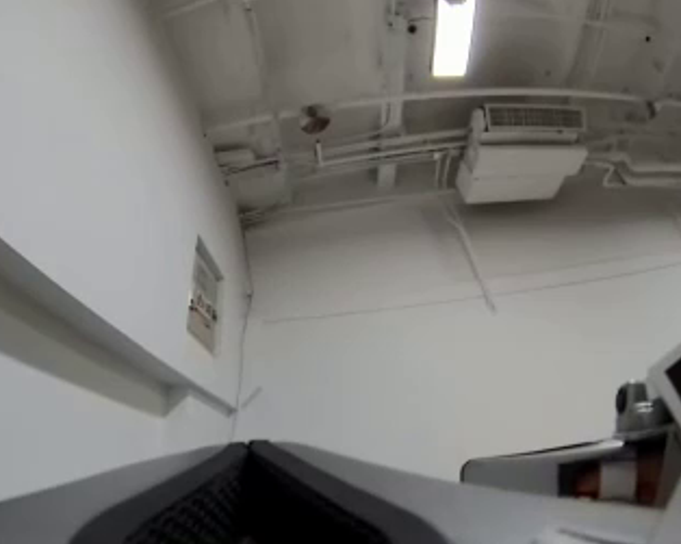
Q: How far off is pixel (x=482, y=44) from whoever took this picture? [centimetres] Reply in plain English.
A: The range from the camera to pixel (x=482, y=44) is 209.0 cm.
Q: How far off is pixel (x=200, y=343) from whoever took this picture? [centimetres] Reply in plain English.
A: The range from the camera to pixel (x=200, y=343) is 147.9 cm.
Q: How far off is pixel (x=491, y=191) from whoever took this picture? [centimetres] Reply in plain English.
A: The range from the camera to pixel (x=491, y=191) is 261.4 cm.
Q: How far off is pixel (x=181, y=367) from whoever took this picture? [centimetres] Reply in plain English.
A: The range from the camera to pixel (x=181, y=367) is 114.0 cm.
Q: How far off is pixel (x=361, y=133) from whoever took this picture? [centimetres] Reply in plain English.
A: The range from the camera to pixel (x=361, y=133) is 243.5 cm.
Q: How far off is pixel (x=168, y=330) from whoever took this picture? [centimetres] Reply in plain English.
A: The range from the camera to pixel (x=168, y=330) is 107.3 cm.
